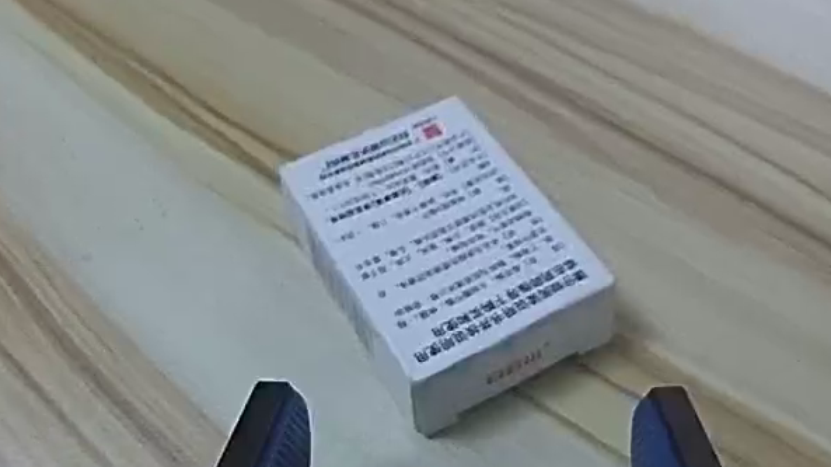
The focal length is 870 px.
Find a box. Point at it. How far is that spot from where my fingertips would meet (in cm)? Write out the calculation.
Where the fingertips would meet: at (481, 420), depth ≈ 12.9 cm
Box: at (464, 288), depth ≈ 14.3 cm
Ahead = object depth − fingertip depth = 14.3 − 12.9 = 1.4 cm
Right of the fingertips ≈ -0.3 cm
Down from the fingertips ≈ -1.9 cm
Total distance = √(ahead² + right² + down²) = √(1.4² + (-0.3)² + (-1.9)²) = 2.4 cm
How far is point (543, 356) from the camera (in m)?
0.14
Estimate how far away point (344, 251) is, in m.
0.15
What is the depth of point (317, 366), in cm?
15.2
